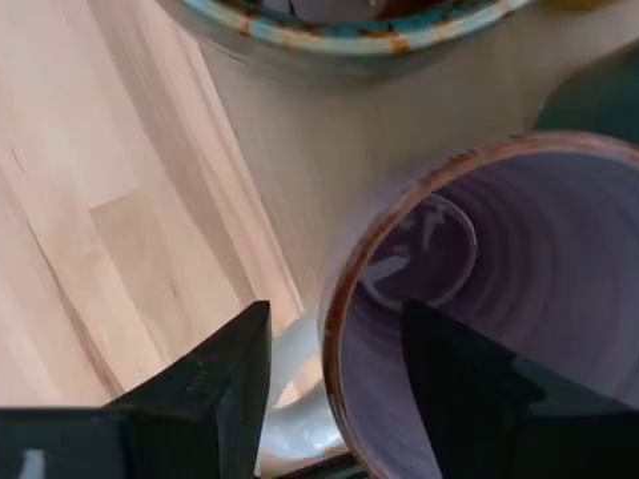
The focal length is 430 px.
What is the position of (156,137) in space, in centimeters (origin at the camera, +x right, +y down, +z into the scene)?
(-12.0, -7.5, 31.1)

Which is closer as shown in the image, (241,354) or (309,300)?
(241,354)

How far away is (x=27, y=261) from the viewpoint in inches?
12.72

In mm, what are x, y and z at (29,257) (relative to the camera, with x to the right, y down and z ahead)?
(-225, 14, 323)

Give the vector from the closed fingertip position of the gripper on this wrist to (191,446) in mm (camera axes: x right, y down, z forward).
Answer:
(-21, 6, -58)

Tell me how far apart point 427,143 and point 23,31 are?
29.9cm

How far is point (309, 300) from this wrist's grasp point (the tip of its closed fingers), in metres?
0.235

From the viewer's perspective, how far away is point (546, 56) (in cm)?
31.6

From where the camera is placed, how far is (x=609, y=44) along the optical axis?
0.317 metres

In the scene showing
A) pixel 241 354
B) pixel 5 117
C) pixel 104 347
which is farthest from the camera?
pixel 104 347

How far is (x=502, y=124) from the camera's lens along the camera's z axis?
32.4 cm

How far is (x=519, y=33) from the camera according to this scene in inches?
12.30

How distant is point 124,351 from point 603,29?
43.4 cm

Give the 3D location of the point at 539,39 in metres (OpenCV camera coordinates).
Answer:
(0.157, -0.143, 0.314)

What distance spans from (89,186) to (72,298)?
9.1cm

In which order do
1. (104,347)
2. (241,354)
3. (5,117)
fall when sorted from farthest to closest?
(104,347)
(5,117)
(241,354)

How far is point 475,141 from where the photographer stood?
1.066ft

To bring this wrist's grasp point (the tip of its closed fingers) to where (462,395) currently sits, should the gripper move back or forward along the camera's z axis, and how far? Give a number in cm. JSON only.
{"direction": "back", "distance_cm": 3.4}

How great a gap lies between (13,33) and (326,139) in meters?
0.233

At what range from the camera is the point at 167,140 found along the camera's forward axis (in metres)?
0.312

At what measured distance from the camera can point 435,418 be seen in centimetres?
8.8

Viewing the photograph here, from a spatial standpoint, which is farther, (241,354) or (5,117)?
(5,117)

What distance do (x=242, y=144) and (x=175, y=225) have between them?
8.0 centimetres

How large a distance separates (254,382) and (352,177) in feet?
0.837

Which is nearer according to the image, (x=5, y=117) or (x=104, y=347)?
(x=5, y=117)

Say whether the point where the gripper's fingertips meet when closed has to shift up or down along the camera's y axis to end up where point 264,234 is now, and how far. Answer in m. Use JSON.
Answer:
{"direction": "up", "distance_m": 0.023}

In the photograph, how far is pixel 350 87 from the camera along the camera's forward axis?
1.026ft
